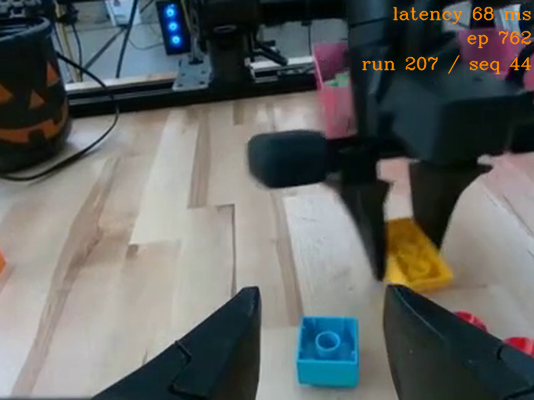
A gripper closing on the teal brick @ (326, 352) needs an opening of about 3.2 centimeters.
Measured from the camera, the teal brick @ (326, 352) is 23.3 centimeters away.
